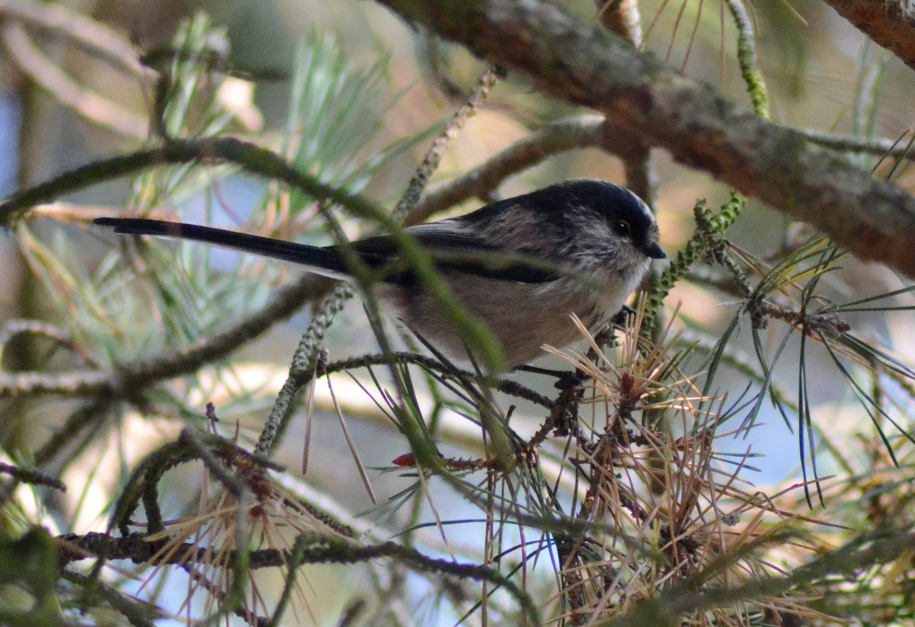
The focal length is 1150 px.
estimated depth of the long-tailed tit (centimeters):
27.4
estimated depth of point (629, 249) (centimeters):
28.6
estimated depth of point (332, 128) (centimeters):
29.1
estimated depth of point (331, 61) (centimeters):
30.2
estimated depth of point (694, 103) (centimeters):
15.5
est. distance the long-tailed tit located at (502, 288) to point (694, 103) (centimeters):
12.2
